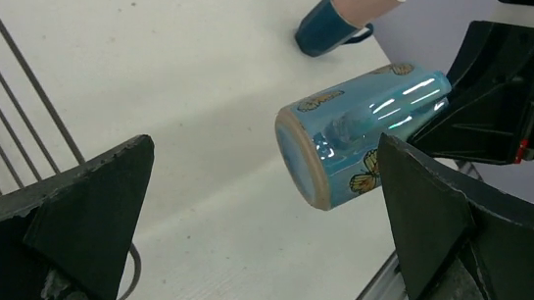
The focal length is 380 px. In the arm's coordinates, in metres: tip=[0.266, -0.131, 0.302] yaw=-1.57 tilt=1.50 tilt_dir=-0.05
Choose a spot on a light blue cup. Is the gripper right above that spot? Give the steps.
Light blue cup: at (329, 132)
Where the gripper would land: (87, 284)
Gap right in the picture ≈ 0.081 m
Gap up in the picture ≈ 0.064 m
Picture right, in the arm's axes = (cos(yaw), sin(yaw)) = (cos(-1.57), sin(-1.57)) = (0.001, -1.000)
Picture up, in the arm's axes = (-sin(yaw), cos(yaw)) = (1.000, 0.001)
Move = gap right · picture right + gap up · picture up = 0.081 · (0.001, -1.000) + 0.064 · (1.000, 0.001) = (0.064, -0.081) m
Target = tip + move = (0.266, -0.131) + (0.064, -0.081) = (0.330, -0.212) m
Distance to move = √(0.064² + (-0.081)²) = 0.103 m
Lined up (within 0.02 m)? 0.103 ≥ 0.02, so no
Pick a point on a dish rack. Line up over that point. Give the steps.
Dish rack: at (7, 155)
Where the gripper would land: (87, 284)
Gap right in the picture ≈ -0.099 m
Gap up in the picture ≈ 0.098 m
Picture right, in the arm's axes = (cos(yaw), sin(yaw)) = (cos(-1.57), sin(-1.57)) = (0.001, -1.000)
Picture up, in the arm's axes = (-sin(yaw), cos(yaw)) = (1.000, 0.001)
Move = gap right · picture right + gap up · picture up = -0.099 · (0.001, -1.000) + 0.098 · (1.000, 0.001) = (0.098, 0.099) m
Target = tip + move = (0.266, -0.131) + (0.098, 0.099) = (0.364, -0.032) m
Distance to move = √(0.098² + 0.099²) = 0.139 m
Lined up to begin with (within 0.02 m)? 0.139 ≥ 0.02, so no
